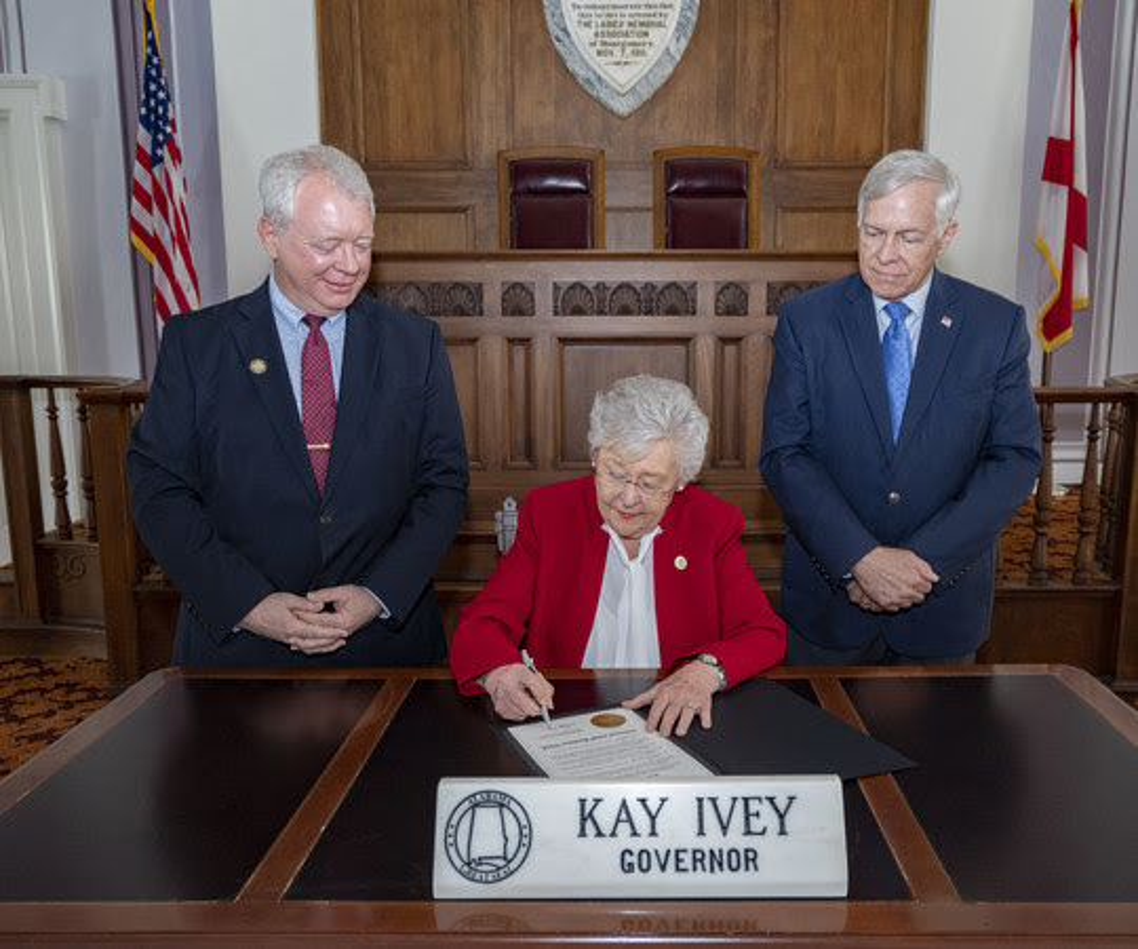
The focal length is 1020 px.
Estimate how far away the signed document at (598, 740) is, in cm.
139.5
